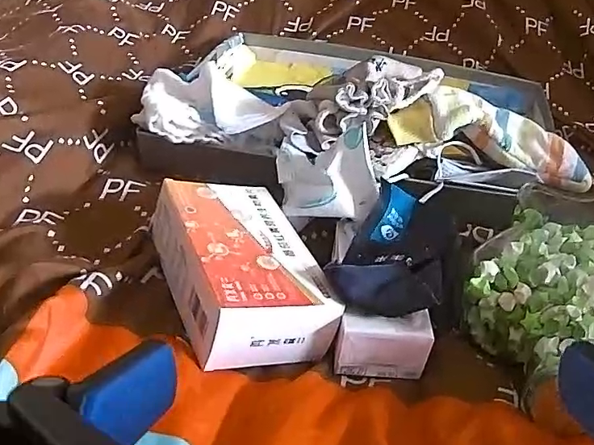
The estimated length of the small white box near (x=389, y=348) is 5 centimetres.
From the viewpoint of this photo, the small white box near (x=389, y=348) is 33 centimetres away.
